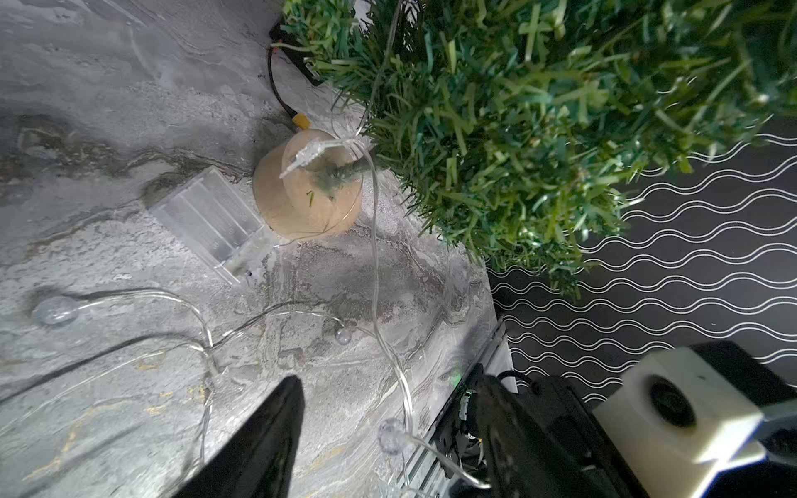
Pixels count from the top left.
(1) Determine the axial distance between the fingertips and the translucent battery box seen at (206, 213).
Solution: 13.0 cm
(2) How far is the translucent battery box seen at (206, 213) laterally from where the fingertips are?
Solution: left by 13.9 cm
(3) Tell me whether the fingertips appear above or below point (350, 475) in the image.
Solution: above
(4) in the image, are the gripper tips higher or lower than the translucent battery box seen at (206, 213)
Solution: lower
